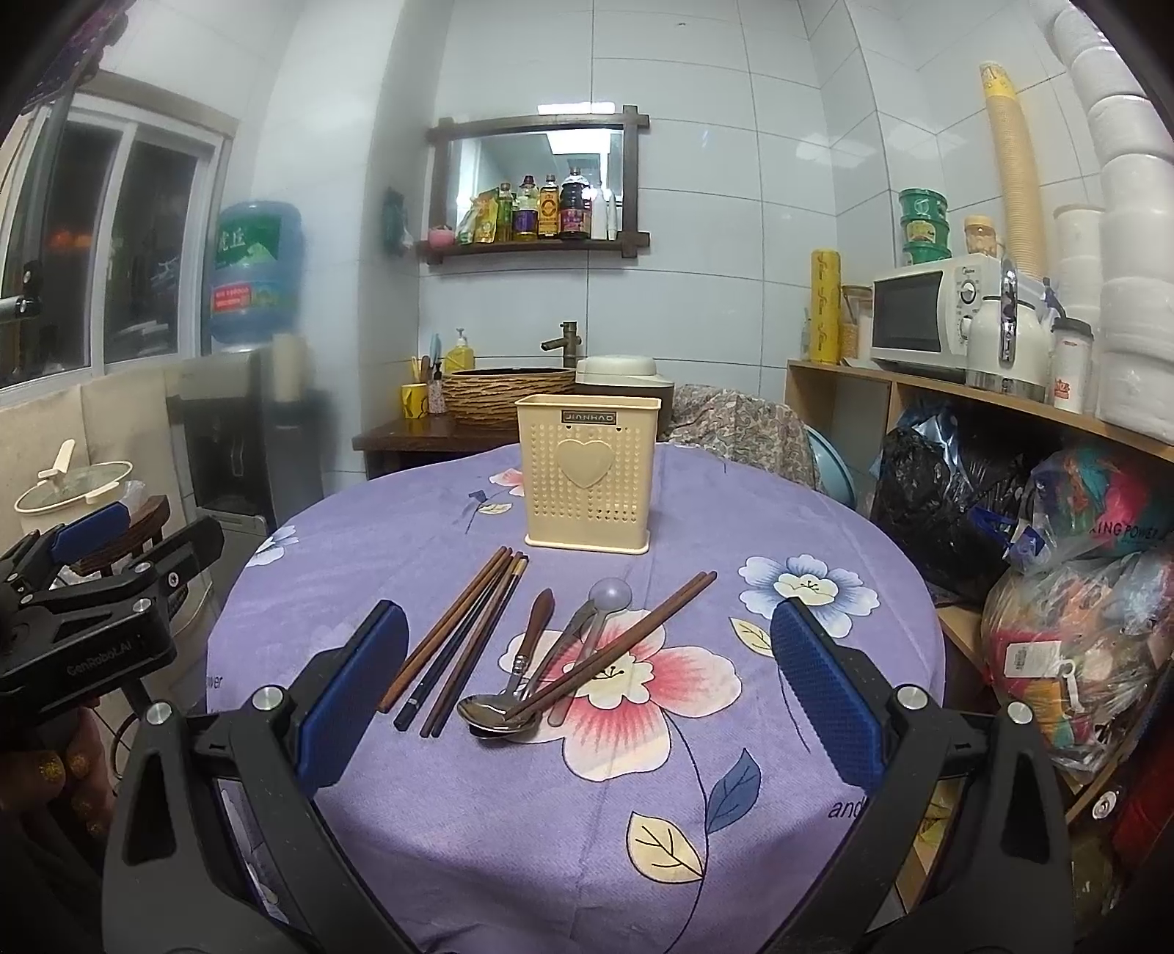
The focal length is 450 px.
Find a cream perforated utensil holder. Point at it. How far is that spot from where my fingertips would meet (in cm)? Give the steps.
Where the fingertips would meet: at (592, 598), depth ≈ 12.9 cm
Cream perforated utensil holder: at (588, 480), depth ≈ 45.0 cm
Forward = object depth - fingertip depth = 45.0 - 12.9 = 32.1 cm
Right of the fingertips ≈ -0.1 cm
Down from the fingertips ≈ -3.0 cm
Straight-line distance = sqrt(forward^2 + right^2 + down^2) = sqrt(32.1^2 + (-0.1)^2 + (-3.0)^2) = 32.2 cm
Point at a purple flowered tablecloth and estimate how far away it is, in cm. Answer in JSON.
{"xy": [456, 807], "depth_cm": 17.7}
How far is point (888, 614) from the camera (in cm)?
32.7
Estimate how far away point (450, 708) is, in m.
0.25
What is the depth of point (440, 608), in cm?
35.7
